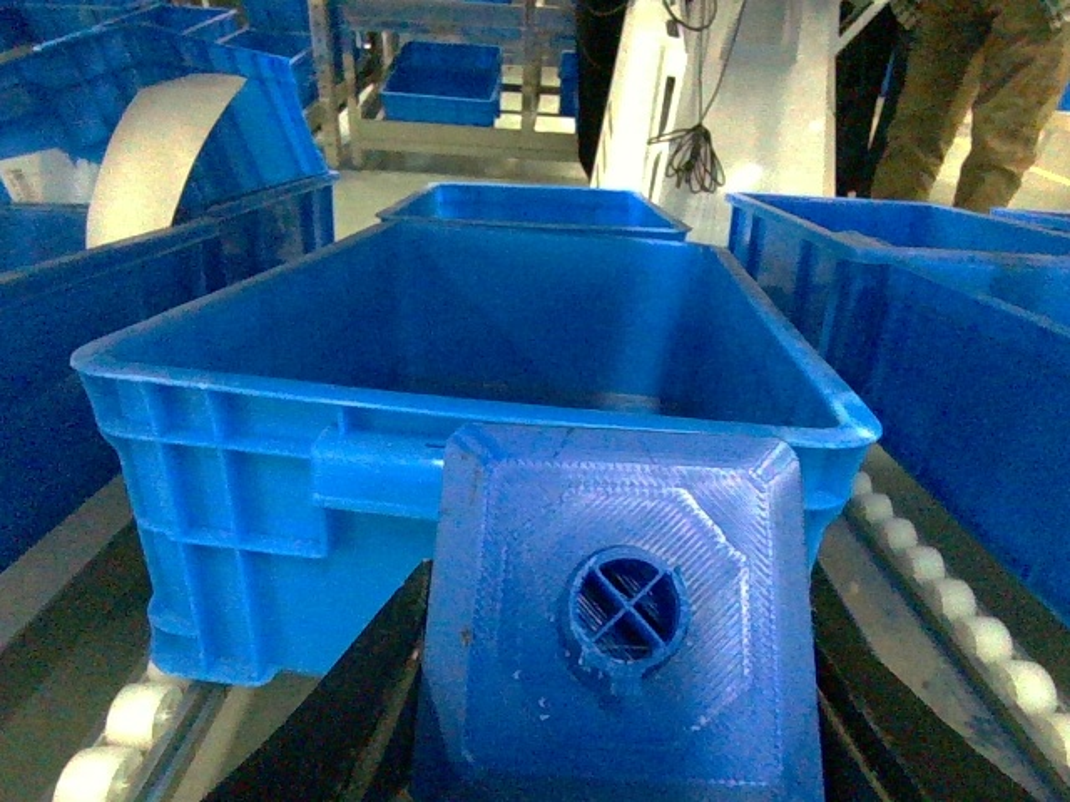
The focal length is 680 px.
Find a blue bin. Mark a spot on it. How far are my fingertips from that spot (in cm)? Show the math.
Where the fingertips would meet: at (606, 569), depth ~ 10.0 cm
Blue bin: at (280, 413), depth ~ 25.4 cm
Ahead = object depth - fingertip depth = 25.4 - 10.0 = 15.4 cm
Right of the fingertips ~ -10.9 cm
Down from the fingertips ~ -2.4 cm
Distance = sqrt(ahead**2 + right**2 + down**2) = sqrt(15.4**2 + (-10.9)**2 + (-2.4)**2) = 19.0 cm
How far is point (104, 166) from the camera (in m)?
0.57
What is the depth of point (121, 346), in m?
0.28
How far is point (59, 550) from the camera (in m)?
0.38
